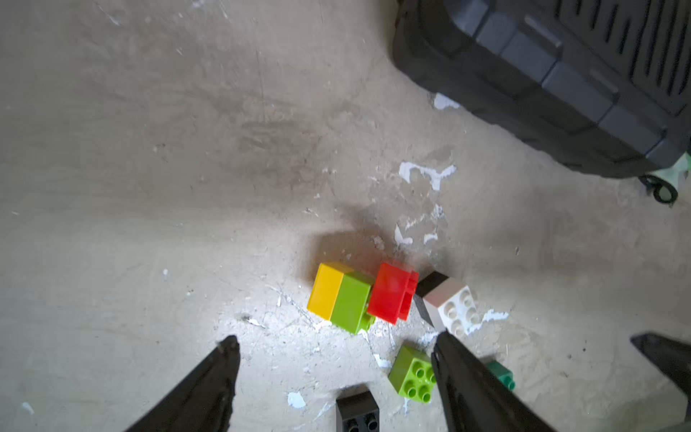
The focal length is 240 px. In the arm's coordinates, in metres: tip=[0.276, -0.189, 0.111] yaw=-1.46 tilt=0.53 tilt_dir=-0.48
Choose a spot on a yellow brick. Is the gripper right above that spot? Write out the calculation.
Yellow brick: at (332, 270)
Going straight down, the gripper lands at: (303, 275)
Error right in the picture ≈ 0.016 m
Error up in the picture ≈ 0.009 m
Picture right, in the arm's axes = (cos(yaw), sin(yaw)) = (cos(-1.46), sin(-1.46)) = (0.111, -0.994)
Picture up, in the arm's axes = (-sin(yaw), cos(yaw)) = (0.994, 0.111)
Move = error right × picture right + error up × picture up = 0.016 × (0.111, -0.994) + 0.009 × (0.994, 0.111) = (0.011, -0.015) m
Goal = tip + move = (0.276, -0.189) + (0.011, -0.015) = (0.287, -0.204) m
Distance to move = √(0.011² + (-0.015)²) = 0.019 m
Lined up (within 0.02 m)? 0.019 < 0.02, so yes
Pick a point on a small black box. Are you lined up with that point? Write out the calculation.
Small black box: at (356, 408)
Going straight down, the gripper lands at: (303, 275)
Error right in the picture ≈ 0.041 m
Error up in the picture ≈ -0.103 m
Picture right, in the arm's axes = (cos(yaw), sin(yaw)) = (cos(-1.46), sin(-1.46)) = (0.111, -0.994)
Picture up, in the arm's axes = (-sin(yaw), cos(yaw)) = (0.994, 0.111)
Move = error right × picture right + error up × picture up = 0.041 × (0.111, -0.994) + (-0.103) × (0.994, 0.111) = (-0.098, -0.052) m
Goal = tip + move = (0.276, -0.189) + (-0.098, -0.052) = (0.178, -0.241) m
Distance to move = √((-0.098)² + (-0.052)²) = 0.111 m
Lined up (within 0.02 m)? 0.111 ≥ 0.02, so no
